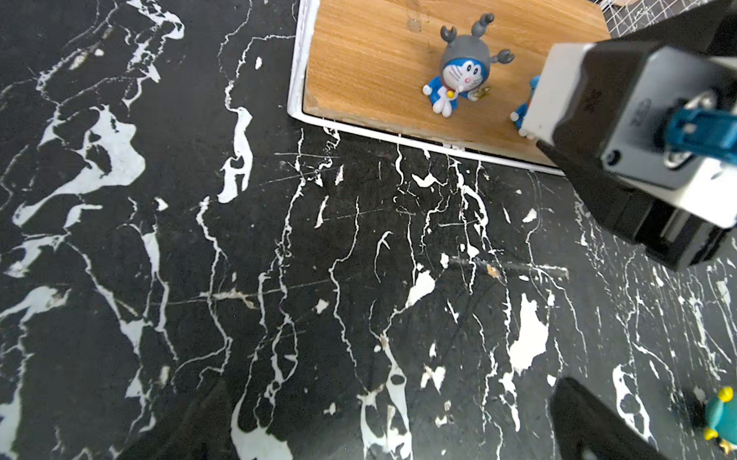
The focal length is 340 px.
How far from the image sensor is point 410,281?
0.186 meters

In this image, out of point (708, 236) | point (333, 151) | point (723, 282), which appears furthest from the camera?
point (723, 282)

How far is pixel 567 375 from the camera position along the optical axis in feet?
0.652

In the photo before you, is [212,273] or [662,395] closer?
[212,273]

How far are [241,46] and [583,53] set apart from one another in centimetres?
17.7

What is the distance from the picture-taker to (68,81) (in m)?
0.162

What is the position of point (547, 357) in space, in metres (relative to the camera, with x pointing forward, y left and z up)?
(0.198, -0.107, -0.071)

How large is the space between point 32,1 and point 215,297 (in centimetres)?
16.1

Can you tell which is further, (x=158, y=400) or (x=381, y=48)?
(x=381, y=48)

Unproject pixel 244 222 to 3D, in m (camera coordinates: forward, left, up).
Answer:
(0.168, 0.059, 0.004)

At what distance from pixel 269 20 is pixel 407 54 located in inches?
3.46

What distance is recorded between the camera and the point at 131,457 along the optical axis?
0.237 ft

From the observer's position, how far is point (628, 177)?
8.9cm

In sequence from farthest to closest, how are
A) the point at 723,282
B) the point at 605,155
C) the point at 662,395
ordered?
the point at 723,282
the point at 662,395
the point at 605,155

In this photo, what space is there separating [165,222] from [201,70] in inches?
3.18

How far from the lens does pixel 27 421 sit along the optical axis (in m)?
0.129

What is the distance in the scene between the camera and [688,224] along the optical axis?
0.124m

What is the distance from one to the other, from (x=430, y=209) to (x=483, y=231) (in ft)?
0.125

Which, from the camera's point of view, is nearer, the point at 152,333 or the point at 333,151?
the point at 152,333

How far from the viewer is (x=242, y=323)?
15.6 centimetres

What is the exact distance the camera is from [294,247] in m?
0.172

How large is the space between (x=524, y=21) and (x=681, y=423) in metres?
0.301

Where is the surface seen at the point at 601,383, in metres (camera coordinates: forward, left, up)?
(0.205, -0.145, -0.089)
